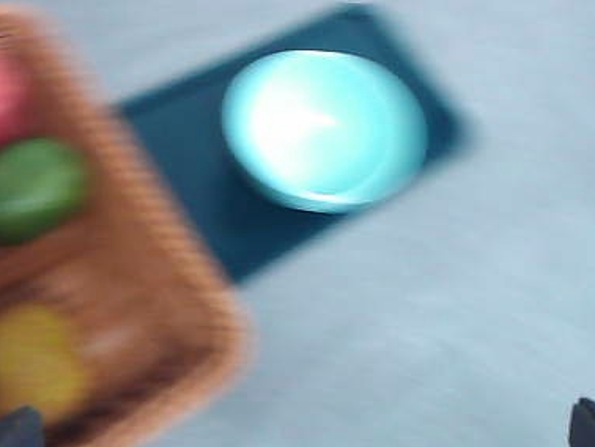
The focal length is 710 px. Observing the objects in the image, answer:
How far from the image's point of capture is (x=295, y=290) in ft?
1.630

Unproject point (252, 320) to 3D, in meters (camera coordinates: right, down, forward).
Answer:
(-0.030, 0.066, 0.481)

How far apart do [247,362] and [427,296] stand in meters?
0.141

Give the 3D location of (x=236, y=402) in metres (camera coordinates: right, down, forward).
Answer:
(-0.039, 0.115, 0.454)

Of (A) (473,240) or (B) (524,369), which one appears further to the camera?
(A) (473,240)

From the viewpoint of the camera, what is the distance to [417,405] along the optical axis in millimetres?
477

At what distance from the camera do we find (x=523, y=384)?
49.8 cm

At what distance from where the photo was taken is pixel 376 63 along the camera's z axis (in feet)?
1.959

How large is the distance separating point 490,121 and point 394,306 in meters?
0.194

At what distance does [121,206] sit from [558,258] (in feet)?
1.086

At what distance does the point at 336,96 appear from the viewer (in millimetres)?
536

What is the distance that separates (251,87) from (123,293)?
16.6 centimetres

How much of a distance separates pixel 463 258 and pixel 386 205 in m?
0.071

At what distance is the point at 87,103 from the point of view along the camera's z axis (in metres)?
0.457

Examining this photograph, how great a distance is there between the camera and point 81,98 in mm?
456

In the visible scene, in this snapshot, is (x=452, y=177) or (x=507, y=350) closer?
(x=507, y=350)

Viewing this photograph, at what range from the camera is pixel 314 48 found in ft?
1.941

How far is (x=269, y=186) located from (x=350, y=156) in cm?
7.8

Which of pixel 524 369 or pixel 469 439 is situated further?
pixel 524 369

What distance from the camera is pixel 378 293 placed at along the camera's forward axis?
0.509 m

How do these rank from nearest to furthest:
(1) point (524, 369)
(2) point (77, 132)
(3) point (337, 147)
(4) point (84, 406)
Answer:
(4) point (84, 406) < (2) point (77, 132) < (1) point (524, 369) < (3) point (337, 147)

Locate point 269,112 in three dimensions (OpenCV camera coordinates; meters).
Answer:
(-0.020, -0.080, 0.522)

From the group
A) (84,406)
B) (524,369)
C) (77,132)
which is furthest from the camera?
(524,369)
